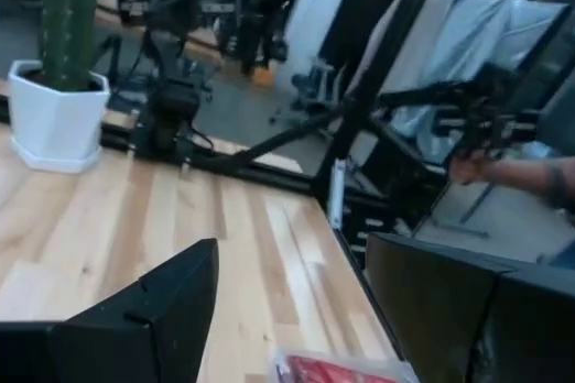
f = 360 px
1. Do I correct left or right to get aligned with the popcorn bag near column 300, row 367?
right
2. Along the gripper's axis, how far is the popcorn bag ahead of the jaws (m)?
0.184
3. wrist cam: the popcorn bag above or below the jaws' center line, how far
Report lengths in m. Count down as positive.
0.240
